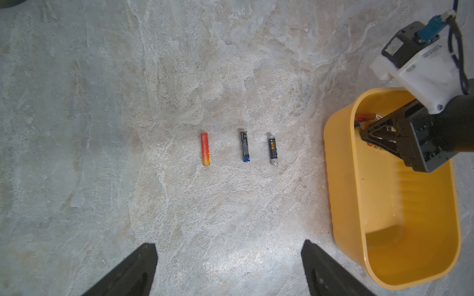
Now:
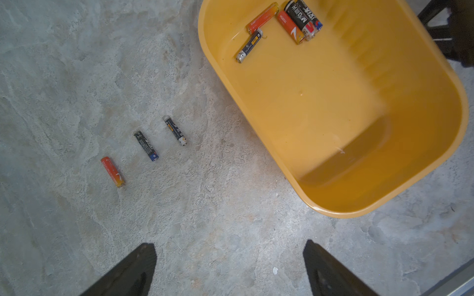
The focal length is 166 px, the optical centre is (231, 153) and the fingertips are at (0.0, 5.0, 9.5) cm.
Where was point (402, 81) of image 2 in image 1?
[423, 213]
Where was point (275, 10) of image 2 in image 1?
[373, 118]
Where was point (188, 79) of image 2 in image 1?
[298, 119]
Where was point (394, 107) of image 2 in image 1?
[409, 225]
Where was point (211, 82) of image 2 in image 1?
[312, 132]
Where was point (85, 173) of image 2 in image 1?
[175, 132]
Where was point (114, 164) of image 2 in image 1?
[208, 142]
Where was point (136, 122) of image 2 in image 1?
[244, 123]
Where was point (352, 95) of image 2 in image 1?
[388, 201]
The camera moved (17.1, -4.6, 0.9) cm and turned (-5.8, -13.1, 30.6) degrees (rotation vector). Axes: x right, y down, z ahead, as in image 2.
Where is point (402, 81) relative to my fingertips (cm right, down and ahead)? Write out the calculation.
In image 1: (423, 213)
Lens distortion: small
With the camera's turn undone = (423, 213) rotated by (5.8, 13.1, -30.6) degrees = (548, 55)
Parallax in x = 548 - 402 = 146 px
Pixels from centre = 548 - 231 = 317 px
Depth = (focal length * move right - pixels from centre * move ahead) / parallax = (166 * 17.1 - 317 * 0.9) / 146 = (2838.6 - 285.3) / 146 = 2553.3 / 146 = 17.5 cm
Right of the camera ~ 18.0 cm
Down from the camera ~ -7.2 cm
Offset = (right, down, depth) - fingertips = (18.0, -7.2, 17.5) - (0.0, 5.0, 9.5) = (18.0, -12.2, 8.0) cm
Would closing now pinch that exact spot? no
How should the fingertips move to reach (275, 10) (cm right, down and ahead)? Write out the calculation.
In image 1: (373, 118)
Lens distortion: small
With the camera's turn undone = (373, 118) rotated by (5.8, 13.1, -30.6) degrees = (406, -13)
Parallax in x = 406 - 275 = 131 px
Pixels from centre = 406 - 231 = 175 px
Depth = (focal length * move right - pixels from centre * move ahead) / parallax = (166 * 17.1 - 175 * 0.9) / 131 = (2838.6 - 157.5) / 131 = 2681.1 / 131 = 20.5 cm
Right of the camera ~ 5.5 cm
Down from the camera ~ -16.6 cm
Offset = (right, down, depth) - fingertips = (5.5, -16.6, 20.5) - (0.0, 5.0, 9.5) = (5.5, -21.6, 11.0) cm
Would closing now pinch that exact spot? no
